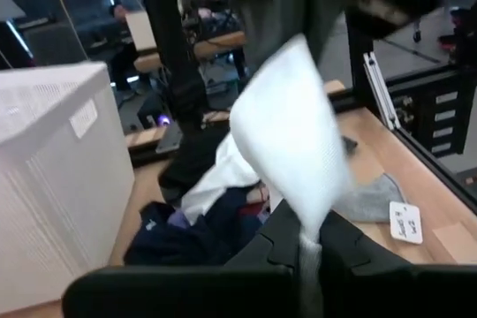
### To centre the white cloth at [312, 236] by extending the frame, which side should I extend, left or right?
Right.

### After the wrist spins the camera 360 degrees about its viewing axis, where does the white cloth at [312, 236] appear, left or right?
Right.

